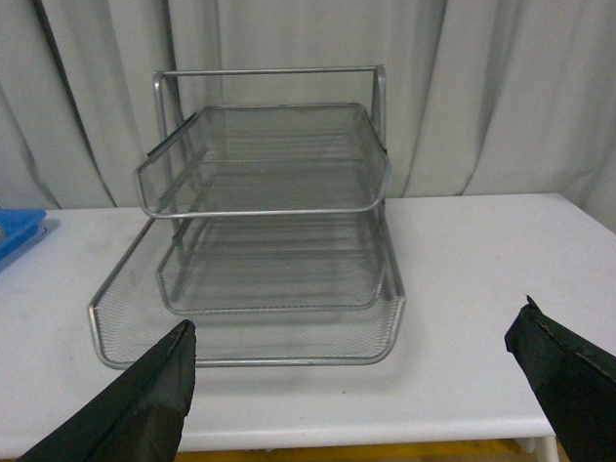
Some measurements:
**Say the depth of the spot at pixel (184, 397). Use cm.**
9.0 centimeters.

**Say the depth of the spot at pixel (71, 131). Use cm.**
64.5 centimeters.

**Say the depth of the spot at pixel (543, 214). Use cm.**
68.2 centimeters.

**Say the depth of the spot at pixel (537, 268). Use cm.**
55.2 centimeters.

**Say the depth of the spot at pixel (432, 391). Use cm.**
38.0 centimeters.

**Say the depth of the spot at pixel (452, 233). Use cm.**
63.9 centimeters.

